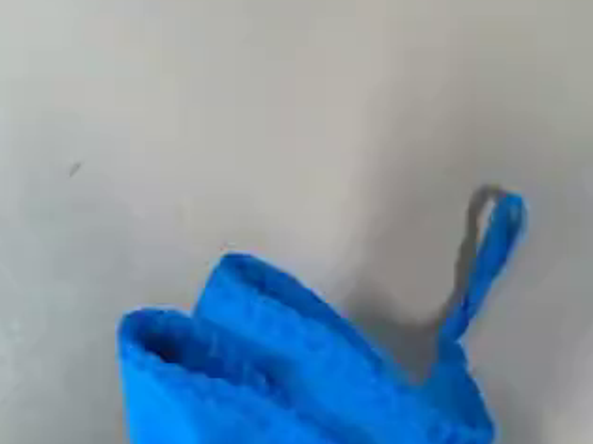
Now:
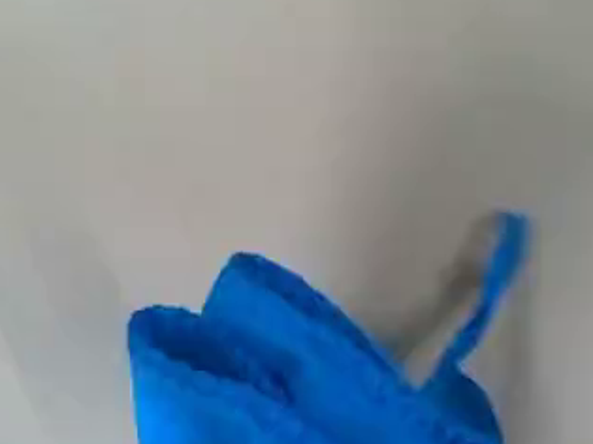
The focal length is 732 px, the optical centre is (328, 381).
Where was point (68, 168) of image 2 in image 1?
out of view
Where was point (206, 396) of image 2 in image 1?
moved
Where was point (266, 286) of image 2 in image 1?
moved
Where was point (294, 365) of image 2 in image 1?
moved
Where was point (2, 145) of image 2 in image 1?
out of view
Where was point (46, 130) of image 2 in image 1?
out of view
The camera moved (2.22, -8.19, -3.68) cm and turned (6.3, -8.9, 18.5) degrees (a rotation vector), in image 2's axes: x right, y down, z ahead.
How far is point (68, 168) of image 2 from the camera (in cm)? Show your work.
In image 1: out of view, so can't triangulate
Estimated depth: about 24.3 cm
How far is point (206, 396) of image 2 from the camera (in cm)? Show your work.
In image 1: it moved, so can't triangulate
Estimated depth: about 13.2 cm
